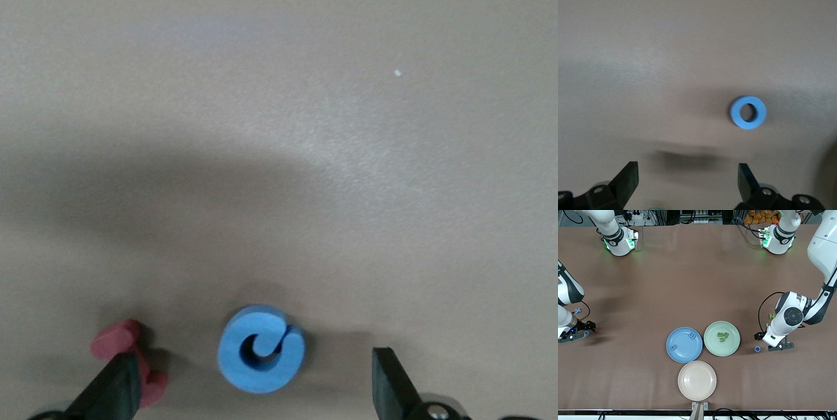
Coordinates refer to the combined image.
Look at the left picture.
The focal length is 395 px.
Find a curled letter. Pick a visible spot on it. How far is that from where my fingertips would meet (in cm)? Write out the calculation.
Where the fingertips would meet: at (257, 355), depth ≈ 16.4 cm
Curled letter: at (261, 348), depth ≈ 14.4 cm
Forward = object depth - fingertip depth = 14.4 - 16.4 = -2.0 cm
Right of the fingertips ≈ 0.3 cm
Down from the fingertips ≈ -0.9 cm
Straight-line distance = √(forward² + right² + down²) = √((-2.0)² + 0.3² + (-0.9)²) = 2.2 cm
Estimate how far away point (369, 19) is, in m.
0.140
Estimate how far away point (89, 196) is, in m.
0.141
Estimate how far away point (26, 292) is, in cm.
14.3
